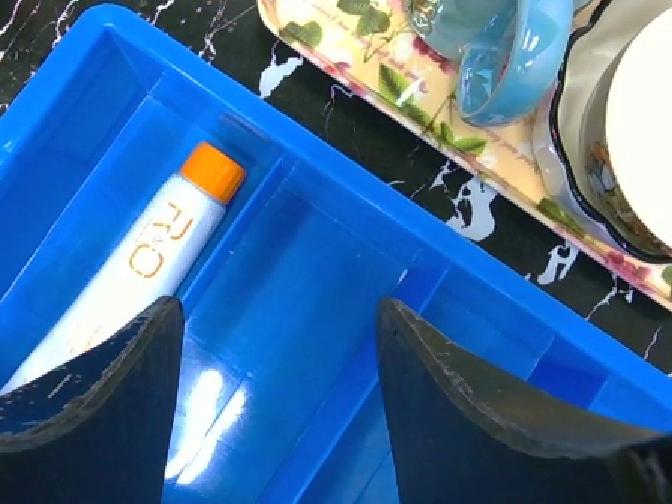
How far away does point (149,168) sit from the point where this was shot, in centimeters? ~28.9 cm
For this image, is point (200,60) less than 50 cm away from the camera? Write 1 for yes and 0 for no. 1
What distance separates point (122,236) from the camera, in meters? ~0.287 m
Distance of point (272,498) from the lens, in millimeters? ~270 mm
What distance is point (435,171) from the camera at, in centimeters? ~31.4 cm
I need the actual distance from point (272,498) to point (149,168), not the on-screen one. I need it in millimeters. ~169 mm
